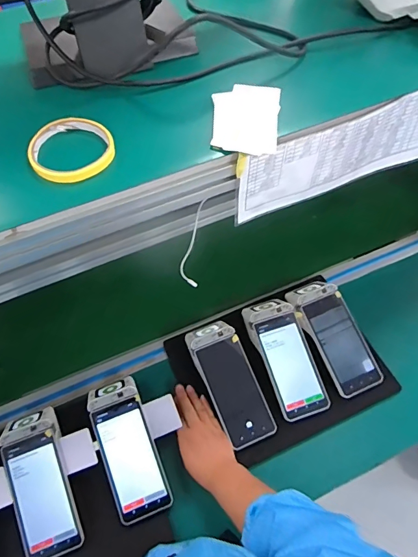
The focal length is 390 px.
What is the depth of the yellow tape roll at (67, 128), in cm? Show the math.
Endpoints: (26, 151), (115, 151)
Real size ≈ 9.3 cm
Apparent size = 115 - 26 = 89 px
Distance from the camera = focal length × real size / apparent size = 390 × 9.3 / 89 = 40.8 cm
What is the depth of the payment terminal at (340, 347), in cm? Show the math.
Endpoints: (306, 285), (364, 392)
Real size ≈ 21.8 cm
Apparent size = √((364 - 306)² + (392 - 285)²) = 122 px
Distance from the camera = focal length × real size / apparent size = 390 × 21.8 / 122 = 69.7 cm
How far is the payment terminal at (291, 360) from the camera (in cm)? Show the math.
Endpoints: (263, 302), (309, 417)
Real size ≈ 21.7 cm
Apparent size = √((309 - 263)² + (417 - 302)²) = 124 px
Distance from the camera = focal length × real size / apparent size = 390 × 21.7 / 124 = 68.2 cm
